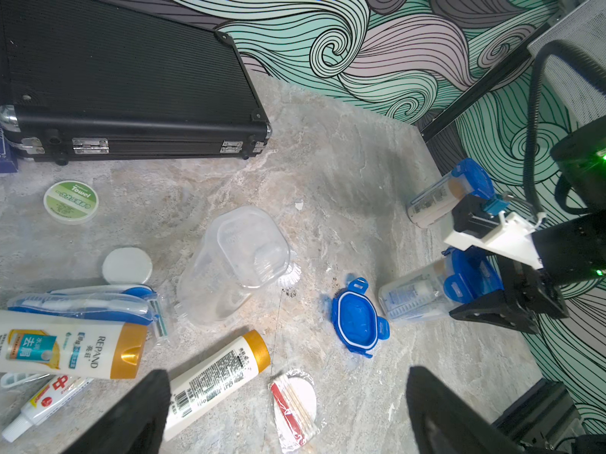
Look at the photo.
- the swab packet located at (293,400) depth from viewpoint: 30 cm.
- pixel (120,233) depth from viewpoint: 28 cm.
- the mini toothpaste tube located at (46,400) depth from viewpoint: 19 cm.
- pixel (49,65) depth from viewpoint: 25 cm.
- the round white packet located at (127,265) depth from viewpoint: 26 cm.
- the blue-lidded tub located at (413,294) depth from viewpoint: 39 cm.
